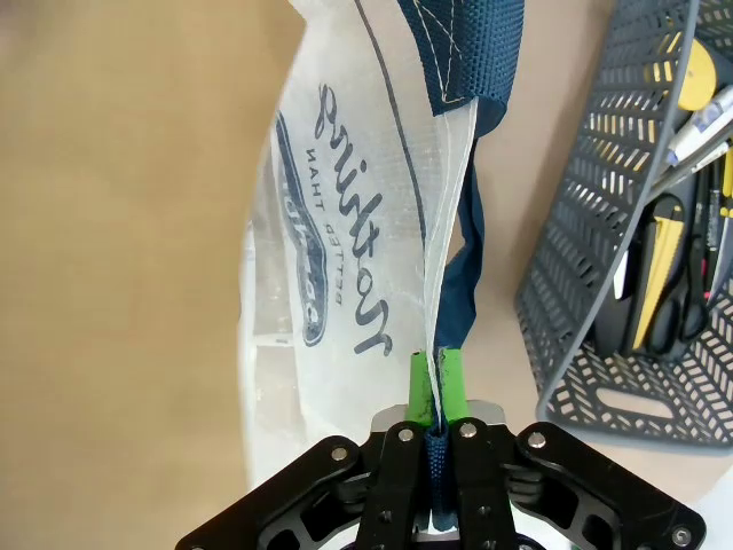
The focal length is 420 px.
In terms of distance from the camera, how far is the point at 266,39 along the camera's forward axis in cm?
27.9

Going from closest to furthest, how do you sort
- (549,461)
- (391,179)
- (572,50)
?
(549,461) → (391,179) → (572,50)

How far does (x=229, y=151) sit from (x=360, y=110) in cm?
22.5

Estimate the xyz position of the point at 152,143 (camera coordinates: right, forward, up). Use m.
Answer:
(-0.182, 0.321, 0.126)

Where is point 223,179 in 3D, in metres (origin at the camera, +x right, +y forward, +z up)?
(-0.113, 0.326, 0.089)

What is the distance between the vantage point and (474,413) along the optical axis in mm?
110

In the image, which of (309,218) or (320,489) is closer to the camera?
(320,489)

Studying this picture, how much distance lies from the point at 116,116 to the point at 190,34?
10.3 centimetres

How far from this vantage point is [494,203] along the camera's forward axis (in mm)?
302

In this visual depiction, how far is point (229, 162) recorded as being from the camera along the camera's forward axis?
320mm

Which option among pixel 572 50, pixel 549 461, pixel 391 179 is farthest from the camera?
pixel 572 50

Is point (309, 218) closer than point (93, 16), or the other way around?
point (309, 218)

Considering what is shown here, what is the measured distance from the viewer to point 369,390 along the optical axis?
6.27 inches

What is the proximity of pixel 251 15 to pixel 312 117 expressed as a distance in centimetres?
20.7

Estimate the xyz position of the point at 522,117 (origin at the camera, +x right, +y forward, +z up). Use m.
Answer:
(0.119, 0.274, 0.125)

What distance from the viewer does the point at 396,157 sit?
4.73 inches

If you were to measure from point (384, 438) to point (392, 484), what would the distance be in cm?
2.0

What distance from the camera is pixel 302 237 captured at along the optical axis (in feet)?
0.56

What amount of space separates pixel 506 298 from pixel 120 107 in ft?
1.24

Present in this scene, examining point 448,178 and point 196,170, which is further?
point 196,170

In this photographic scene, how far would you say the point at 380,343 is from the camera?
14.9cm

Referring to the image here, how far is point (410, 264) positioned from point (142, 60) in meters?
0.33

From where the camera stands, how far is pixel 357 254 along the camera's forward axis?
14.7 centimetres
